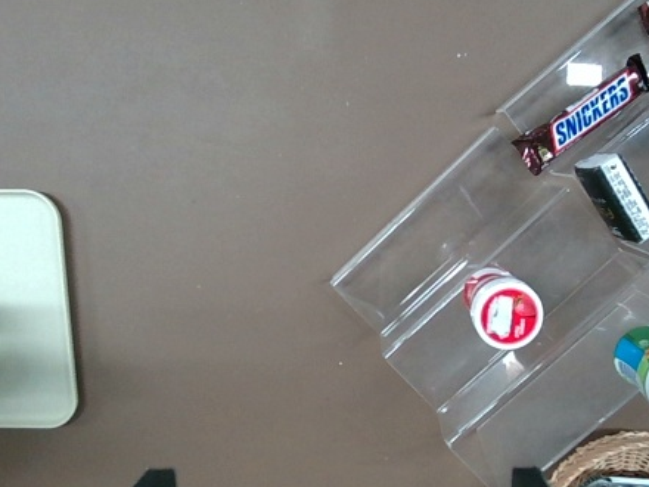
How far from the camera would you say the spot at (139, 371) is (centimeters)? 65.8
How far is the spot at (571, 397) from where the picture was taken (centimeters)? 50.6
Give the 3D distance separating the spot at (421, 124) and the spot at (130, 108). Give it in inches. 11.5
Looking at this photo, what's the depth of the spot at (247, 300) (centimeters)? 63.3
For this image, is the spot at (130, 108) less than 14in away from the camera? no
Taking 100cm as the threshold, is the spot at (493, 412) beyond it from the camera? no
